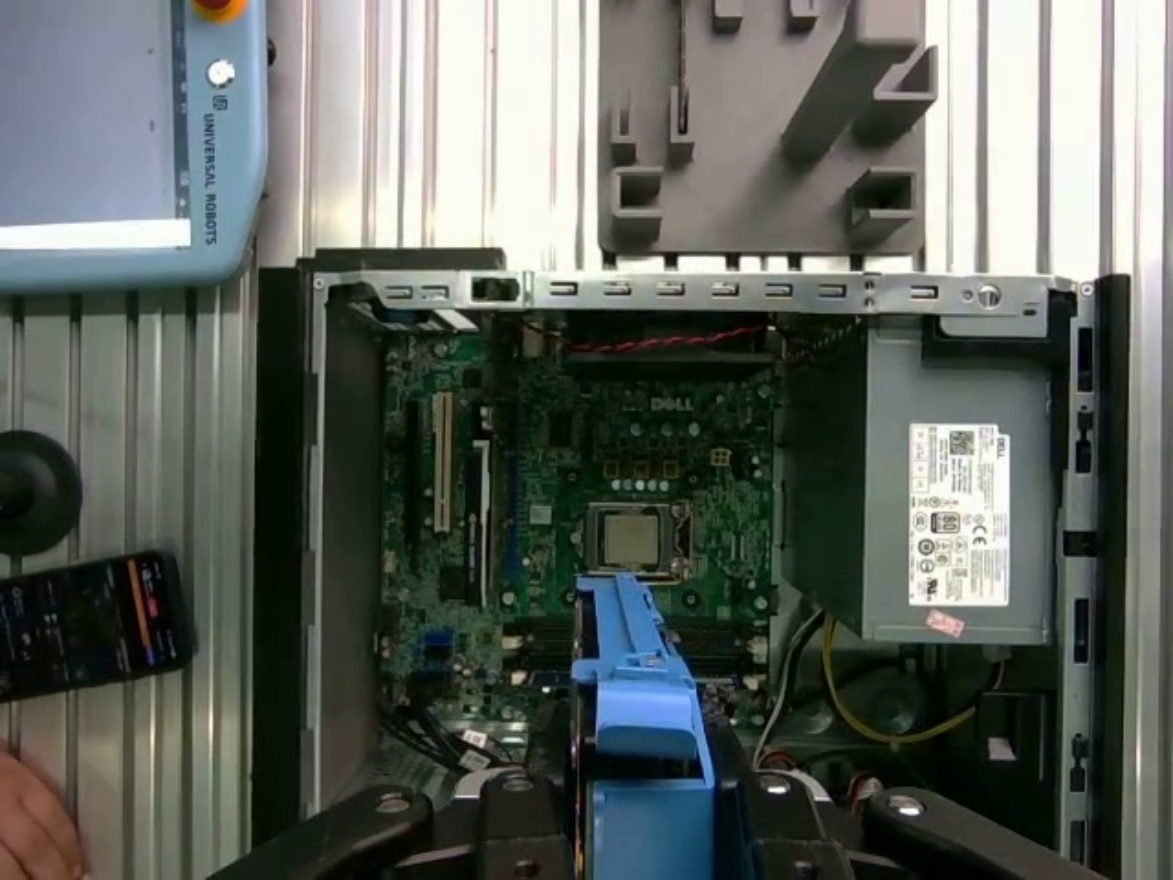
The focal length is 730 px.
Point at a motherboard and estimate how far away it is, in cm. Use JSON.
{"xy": [536, 468], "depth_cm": 45.3}
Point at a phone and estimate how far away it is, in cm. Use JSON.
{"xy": [87, 624], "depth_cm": 46.6}
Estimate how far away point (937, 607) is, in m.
0.306
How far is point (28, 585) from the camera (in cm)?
46.8
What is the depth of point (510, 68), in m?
0.470
